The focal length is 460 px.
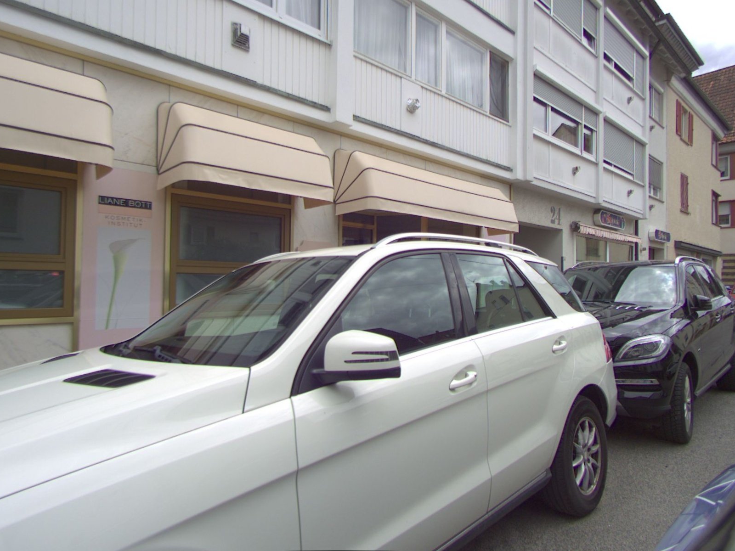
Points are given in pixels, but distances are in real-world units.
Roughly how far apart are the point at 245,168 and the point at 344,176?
6.53ft

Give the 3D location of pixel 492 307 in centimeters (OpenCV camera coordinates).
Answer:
(84, 21, 315)

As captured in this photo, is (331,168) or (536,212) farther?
(536,212)

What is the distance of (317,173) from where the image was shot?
5336 mm

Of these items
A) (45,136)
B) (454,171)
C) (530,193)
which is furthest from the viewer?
(530,193)

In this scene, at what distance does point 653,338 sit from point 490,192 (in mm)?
4412

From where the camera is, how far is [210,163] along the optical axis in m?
4.38

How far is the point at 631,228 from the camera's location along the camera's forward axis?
15276 mm

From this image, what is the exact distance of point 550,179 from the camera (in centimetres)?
1050

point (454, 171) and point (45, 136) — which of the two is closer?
point (45, 136)

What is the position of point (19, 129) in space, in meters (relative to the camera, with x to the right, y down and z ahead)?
(-2.65, -1.07, 3.33)

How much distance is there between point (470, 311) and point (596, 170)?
35.3ft

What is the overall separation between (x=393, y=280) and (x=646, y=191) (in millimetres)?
15854

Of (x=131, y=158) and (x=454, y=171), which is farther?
(x=454, y=171)

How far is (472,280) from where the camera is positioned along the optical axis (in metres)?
2.46

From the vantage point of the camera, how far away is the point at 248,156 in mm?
4731

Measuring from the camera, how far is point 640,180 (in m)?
14.8

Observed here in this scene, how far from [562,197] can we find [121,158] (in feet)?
34.0

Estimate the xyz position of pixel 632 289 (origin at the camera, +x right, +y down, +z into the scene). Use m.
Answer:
(3.96, 0.20, 7.08)

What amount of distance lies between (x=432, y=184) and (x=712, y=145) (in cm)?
2312

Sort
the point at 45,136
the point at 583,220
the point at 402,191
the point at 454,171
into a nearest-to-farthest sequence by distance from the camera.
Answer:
the point at 45,136, the point at 402,191, the point at 454,171, the point at 583,220

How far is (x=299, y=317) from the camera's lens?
3.34 meters

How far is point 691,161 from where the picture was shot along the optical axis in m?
20.4
